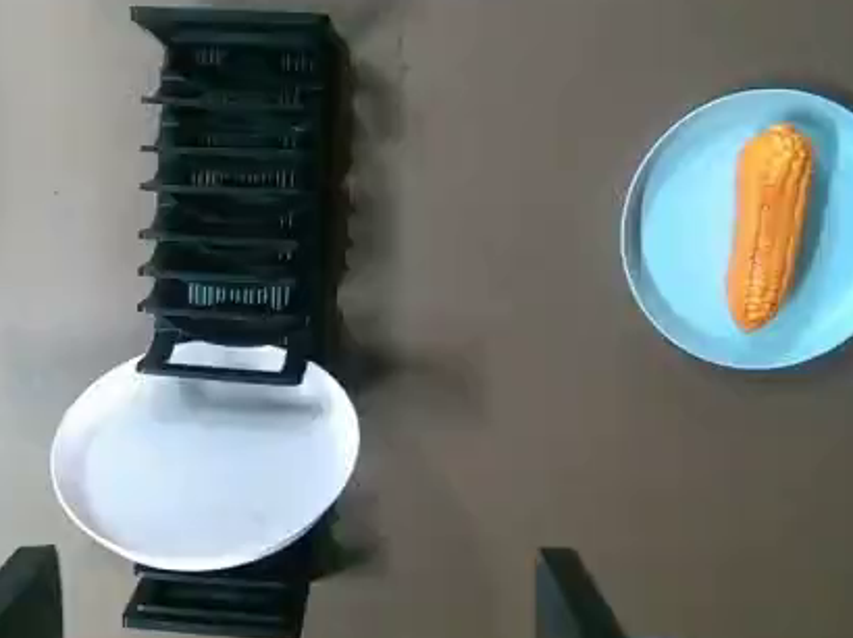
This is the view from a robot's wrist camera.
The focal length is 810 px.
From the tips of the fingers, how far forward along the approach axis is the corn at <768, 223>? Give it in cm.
35.5

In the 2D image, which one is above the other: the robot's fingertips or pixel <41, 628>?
the robot's fingertips

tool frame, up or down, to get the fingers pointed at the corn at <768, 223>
up

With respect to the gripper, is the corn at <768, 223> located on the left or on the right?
right

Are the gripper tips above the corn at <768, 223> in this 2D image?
no

